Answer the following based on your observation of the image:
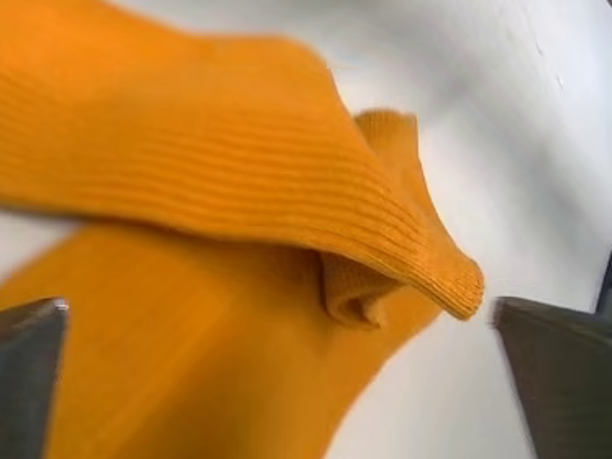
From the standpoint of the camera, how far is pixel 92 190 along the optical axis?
0.141m

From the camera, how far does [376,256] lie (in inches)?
5.75

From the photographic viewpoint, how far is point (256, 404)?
0.486 feet

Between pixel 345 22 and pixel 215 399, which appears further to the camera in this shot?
pixel 345 22

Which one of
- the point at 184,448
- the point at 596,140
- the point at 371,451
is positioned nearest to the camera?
the point at 184,448

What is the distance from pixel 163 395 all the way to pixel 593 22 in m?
0.540

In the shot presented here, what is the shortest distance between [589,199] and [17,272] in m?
0.319

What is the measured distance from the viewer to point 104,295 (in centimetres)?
13.7

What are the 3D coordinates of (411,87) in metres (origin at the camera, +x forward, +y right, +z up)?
(0.297, 0.045, 0.063)

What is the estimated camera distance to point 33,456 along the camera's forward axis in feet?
0.261

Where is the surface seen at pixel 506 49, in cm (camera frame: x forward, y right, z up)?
(39.9, 11.5, 10.5)

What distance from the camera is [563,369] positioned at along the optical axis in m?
0.087

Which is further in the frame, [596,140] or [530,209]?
[596,140]

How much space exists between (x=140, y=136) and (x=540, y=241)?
0.214m

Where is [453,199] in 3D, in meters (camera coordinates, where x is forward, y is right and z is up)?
(0.272, 0.059, 0.012)

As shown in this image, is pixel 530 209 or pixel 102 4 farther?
pixel 530 209

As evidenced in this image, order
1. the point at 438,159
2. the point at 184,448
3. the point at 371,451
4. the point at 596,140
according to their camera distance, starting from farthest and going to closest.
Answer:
the point at 596,140, the point at 438,159, the point at 371,451, the point at 184,448

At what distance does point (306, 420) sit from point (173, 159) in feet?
0.231

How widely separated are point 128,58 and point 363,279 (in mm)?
86

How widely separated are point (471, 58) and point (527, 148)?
0.187ft

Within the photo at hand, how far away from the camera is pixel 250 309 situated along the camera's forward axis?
16.0 centimetres

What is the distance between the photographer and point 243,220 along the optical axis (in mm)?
147

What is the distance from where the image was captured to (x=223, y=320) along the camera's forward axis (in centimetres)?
15.3
